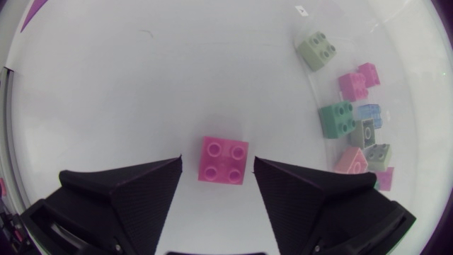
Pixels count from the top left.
[request] Which side edge of the frame is the light green brick at (316, 50) closest to: left or right?
a) right
b) left
[reply] a)
[request] If a pointer landed on the pink brick at (224, 152) when it was meant for the light green brick at (316, 50), which direction would correct it, left or right?
a) right
b) left
[reply] a)
[request] In a top-to-bottom list of what's in the photo, would the pink brick at (224, 152) be placed after the light green brick at (316, 50)?
a) no
b) yes
[reply] b)
[request] Scanning the photo from top to bottom, which of the light green brick at (316, 50) or the pink brick at (224, 152) would you reach first?
a) the pink brick
b) the light green brick
[reply] b)
